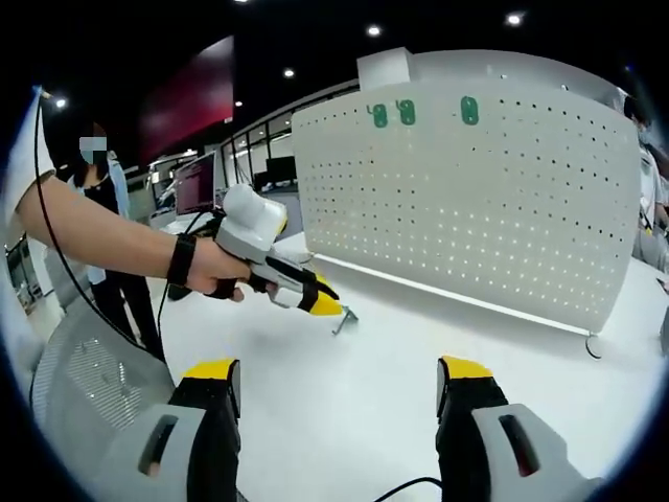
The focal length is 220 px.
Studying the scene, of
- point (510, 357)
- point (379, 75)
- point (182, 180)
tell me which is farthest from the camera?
point (379, 75)

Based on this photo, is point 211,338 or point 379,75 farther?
point 379,75

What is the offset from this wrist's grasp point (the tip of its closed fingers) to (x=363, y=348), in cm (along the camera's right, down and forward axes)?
(2.3, 6.7, 15.4)

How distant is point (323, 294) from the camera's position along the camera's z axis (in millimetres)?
277

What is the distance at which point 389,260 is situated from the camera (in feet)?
1.409

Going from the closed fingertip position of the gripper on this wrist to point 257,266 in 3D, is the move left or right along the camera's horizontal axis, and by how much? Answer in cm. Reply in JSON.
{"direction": "left", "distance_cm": 10.0}

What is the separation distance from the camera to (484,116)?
0.693 ft

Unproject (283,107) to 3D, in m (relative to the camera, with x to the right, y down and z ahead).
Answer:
(-1.207, -3.399, 3.999)

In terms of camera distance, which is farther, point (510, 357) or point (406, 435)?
point (510, 357)

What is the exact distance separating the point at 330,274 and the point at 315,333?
185mm

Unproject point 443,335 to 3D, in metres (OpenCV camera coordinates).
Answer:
(0.154, 0.111, 0.282)

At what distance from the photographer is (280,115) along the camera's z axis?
4221 millimetres

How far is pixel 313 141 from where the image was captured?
1.436ft

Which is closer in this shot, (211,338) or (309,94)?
(211,338)

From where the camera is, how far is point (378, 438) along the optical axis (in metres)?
0.161

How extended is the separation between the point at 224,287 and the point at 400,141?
1.129 ft

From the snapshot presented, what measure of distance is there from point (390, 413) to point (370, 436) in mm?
35

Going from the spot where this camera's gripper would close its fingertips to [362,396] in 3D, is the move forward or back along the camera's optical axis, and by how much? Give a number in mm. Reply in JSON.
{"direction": "forward", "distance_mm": 85}

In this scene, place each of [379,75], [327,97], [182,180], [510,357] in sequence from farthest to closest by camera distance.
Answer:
[327,97] > [379,75] > [182,180] > [510,357]

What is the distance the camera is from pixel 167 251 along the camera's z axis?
0.192 metres

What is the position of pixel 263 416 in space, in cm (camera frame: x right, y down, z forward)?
(-8.2, 17.5, 18.9)

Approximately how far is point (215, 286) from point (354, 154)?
32.8 cm

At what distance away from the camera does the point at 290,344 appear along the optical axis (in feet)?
0.980

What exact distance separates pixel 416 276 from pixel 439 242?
0.281 feet

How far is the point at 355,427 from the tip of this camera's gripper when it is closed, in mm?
126

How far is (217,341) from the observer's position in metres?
0.304

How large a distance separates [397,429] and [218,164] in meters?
6.802
